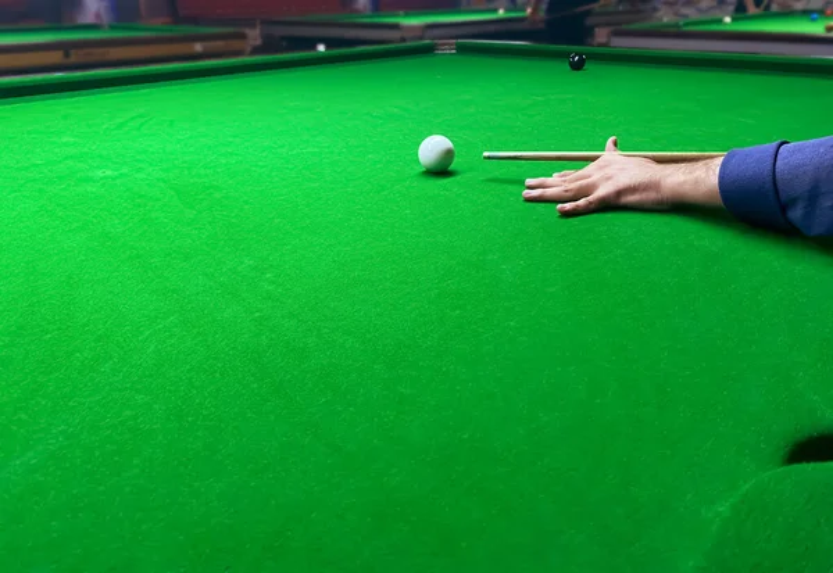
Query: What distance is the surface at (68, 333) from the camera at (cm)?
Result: 128.8 centimetres.
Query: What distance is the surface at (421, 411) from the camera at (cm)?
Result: 114.3 centimetres.
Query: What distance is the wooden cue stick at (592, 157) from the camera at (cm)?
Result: 177.9 centimetres.
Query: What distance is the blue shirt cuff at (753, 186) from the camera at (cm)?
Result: 150.6 centimetres.
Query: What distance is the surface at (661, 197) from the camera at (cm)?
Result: 160.8 centimetres.
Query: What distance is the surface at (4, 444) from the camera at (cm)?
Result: 112.1 centimetres.
